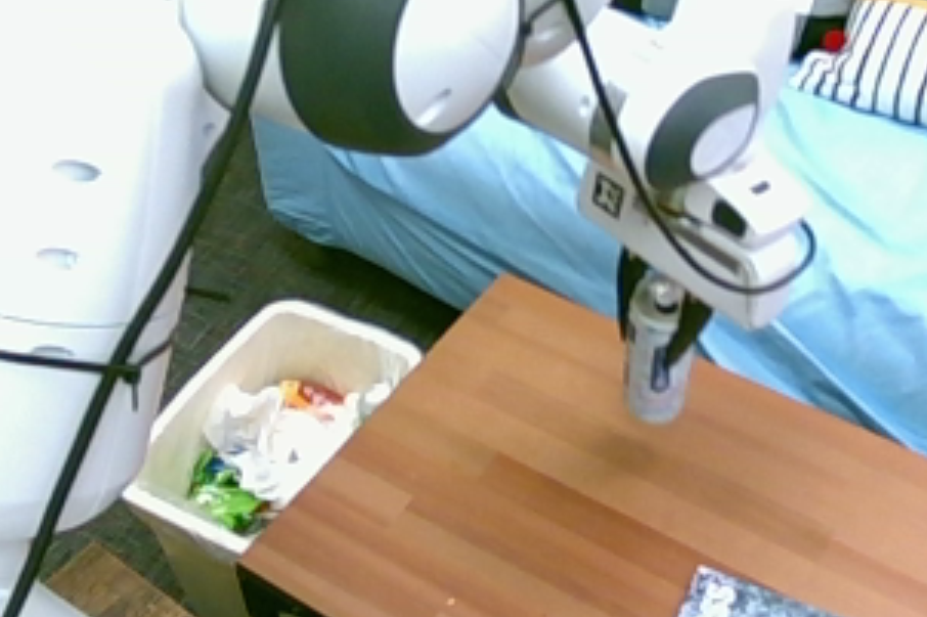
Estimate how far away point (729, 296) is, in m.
0.931
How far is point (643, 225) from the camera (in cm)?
97.6
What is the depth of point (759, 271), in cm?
88.8
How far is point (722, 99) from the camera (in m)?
0.776
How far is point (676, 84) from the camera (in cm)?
76.9
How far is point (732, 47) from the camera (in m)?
0.792
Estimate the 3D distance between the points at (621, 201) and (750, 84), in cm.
20.3
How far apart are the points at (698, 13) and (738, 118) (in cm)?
7.4
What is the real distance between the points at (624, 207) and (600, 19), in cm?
39.2
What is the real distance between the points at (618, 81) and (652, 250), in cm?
22.1
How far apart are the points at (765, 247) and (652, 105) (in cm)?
17.5
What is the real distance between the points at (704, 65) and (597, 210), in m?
0.246
